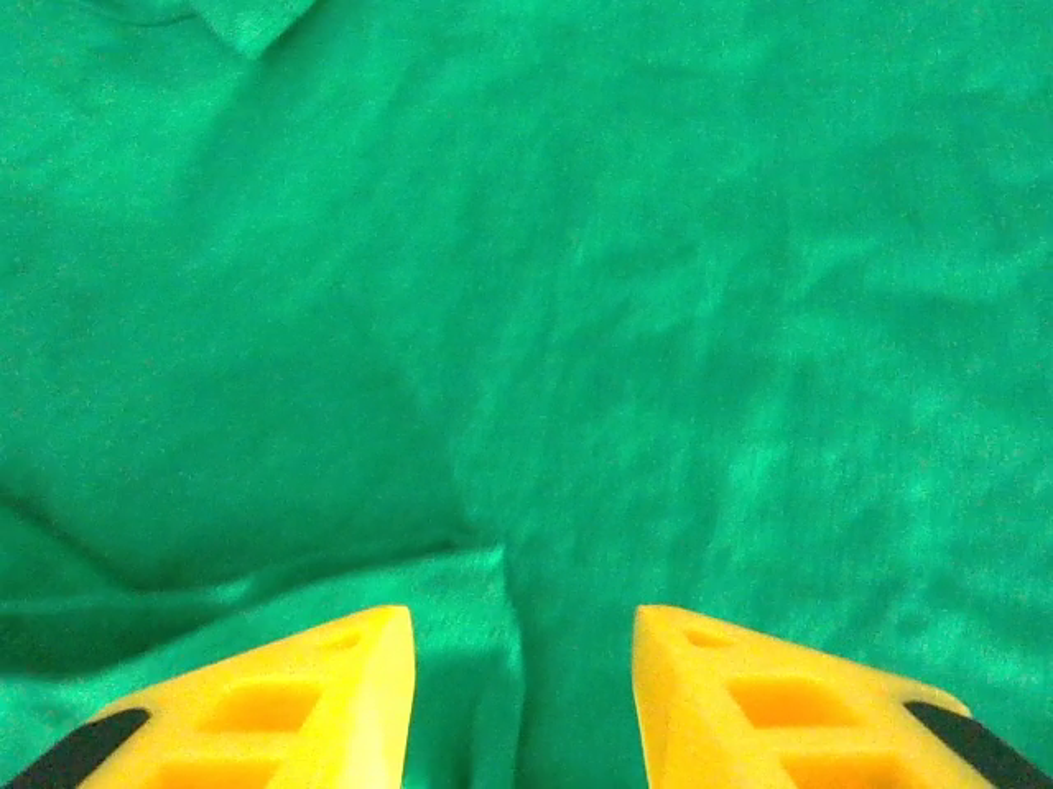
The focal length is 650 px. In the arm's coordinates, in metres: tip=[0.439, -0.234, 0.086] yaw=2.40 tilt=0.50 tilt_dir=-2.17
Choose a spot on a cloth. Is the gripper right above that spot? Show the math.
Cloth: pixel (658, 296)
Going straight down, the gripper lands at: (539, 557)
Gap right in the image ≈ 0.029 m
Gap up in the image ≈ 0.060 m
Image right, in the arm's axes = (cos(yaw), sin(yaw)) = (cos(2.40), sin(2.40)) = (-0.737, 0.675)
Image up, in the arm's axes = (-sin(yaw), cos(yaw)) = (-0.675, -0.737)
Move = gap right * image right + gap up * image up = 0.029 * (-0.737, 0.675) + 0.060 * (-0.675, -0.737) = (-0.062, -0.025) m
Target = tip + move = (0.439, -0.234) + (-0.062, -0.025) = (0.377, -0.259) m
Distance to move = sqrt((-0.062)^2 + (-0.025)^2) = 0.067 m
Lined up (within 0.02 m)? 0.067 >= 0.02, so no
